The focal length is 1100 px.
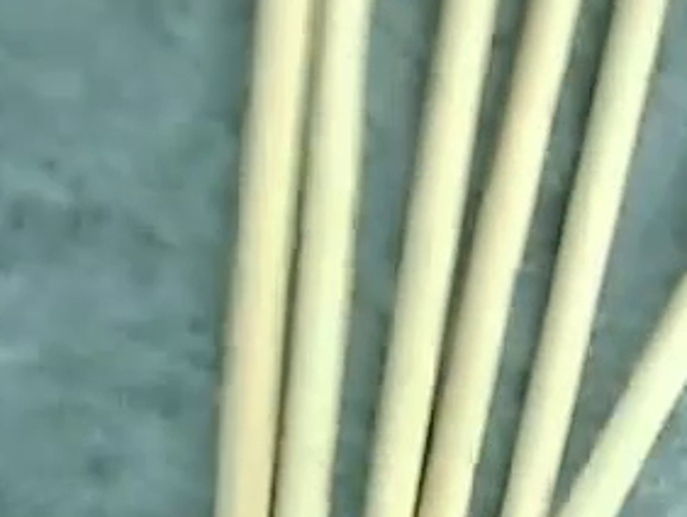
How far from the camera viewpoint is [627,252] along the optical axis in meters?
0.144

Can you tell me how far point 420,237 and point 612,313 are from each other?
2.9 cm

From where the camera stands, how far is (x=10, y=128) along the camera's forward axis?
0.136m

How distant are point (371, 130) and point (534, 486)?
50 mm

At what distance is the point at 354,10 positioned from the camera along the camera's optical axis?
0.138 meters

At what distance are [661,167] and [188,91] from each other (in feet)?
0.201

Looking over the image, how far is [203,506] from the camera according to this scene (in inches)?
5.47

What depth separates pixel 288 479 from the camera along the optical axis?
137 mm

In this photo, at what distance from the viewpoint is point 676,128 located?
145 mm

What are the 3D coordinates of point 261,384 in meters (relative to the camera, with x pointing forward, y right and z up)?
(0.137, -0.010, -0.016)

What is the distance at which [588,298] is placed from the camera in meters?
0.141

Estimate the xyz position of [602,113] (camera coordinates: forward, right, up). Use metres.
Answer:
(0.142, 0.033, 0.018)

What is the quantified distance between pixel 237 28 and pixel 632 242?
0.057m

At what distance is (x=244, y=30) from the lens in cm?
13.9

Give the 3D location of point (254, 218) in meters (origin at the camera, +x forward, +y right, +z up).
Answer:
(0.137, -0.011, 0.005)

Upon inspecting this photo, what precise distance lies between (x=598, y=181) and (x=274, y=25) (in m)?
0.045

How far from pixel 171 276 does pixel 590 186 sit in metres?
0.054

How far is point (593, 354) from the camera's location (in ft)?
0.473
